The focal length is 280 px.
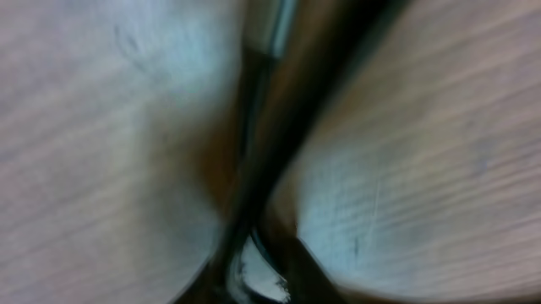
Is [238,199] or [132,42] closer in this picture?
[132,42]

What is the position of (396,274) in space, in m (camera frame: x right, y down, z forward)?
(0.049, 0.048, 0.105)

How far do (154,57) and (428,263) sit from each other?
116 mm

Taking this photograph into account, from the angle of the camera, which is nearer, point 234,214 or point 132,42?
point 132,42

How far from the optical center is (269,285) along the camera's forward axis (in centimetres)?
10.6

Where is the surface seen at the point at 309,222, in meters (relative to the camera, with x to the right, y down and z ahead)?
(0.014, 0.024, 0.092)

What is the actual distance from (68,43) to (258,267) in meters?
0.089

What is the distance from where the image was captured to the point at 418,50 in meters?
0.068

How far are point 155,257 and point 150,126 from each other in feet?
0.167

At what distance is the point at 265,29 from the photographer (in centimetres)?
6.4

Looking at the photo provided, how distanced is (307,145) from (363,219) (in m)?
0.035

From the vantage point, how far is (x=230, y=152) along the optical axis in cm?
7.8

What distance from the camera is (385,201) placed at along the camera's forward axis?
8.9 cm

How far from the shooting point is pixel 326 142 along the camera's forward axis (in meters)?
0.078

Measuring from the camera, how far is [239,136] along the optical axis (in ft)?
0.250

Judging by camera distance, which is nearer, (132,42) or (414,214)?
(132,42)

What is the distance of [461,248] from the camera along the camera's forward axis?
0.329ft
